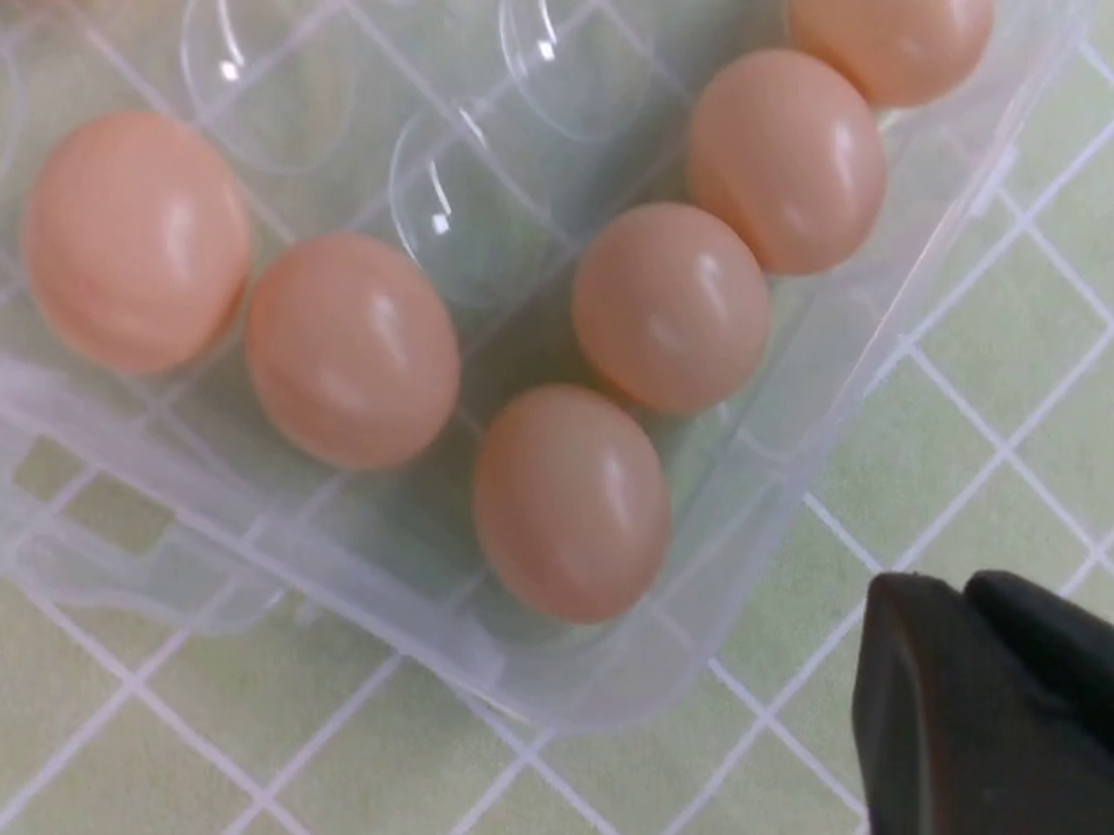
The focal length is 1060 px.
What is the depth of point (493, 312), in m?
0.237
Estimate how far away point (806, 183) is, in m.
0.219
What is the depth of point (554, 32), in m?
0.240
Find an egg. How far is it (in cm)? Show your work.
Position in the image: (787, 155)
Edge pixels: (728, 224), (855, 90)
Size in the image = √((855 - 728)² + (224 - 90)²) = 185 px
Actual size ≈ 3.8 cm
Distance from the camera = focal length · actual size / size in the image = 1060 · 3.8 / 185 = 21.8 cm
